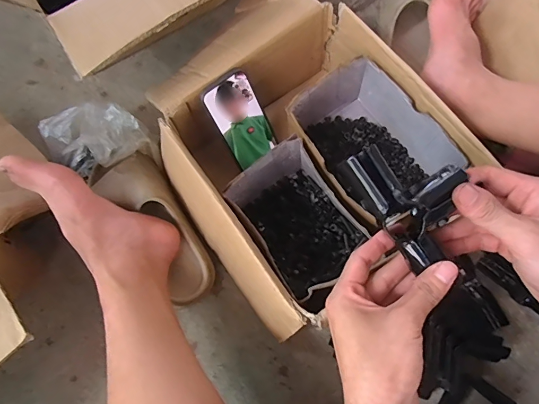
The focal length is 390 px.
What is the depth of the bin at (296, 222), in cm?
51.8
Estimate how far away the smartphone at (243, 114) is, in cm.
54.2
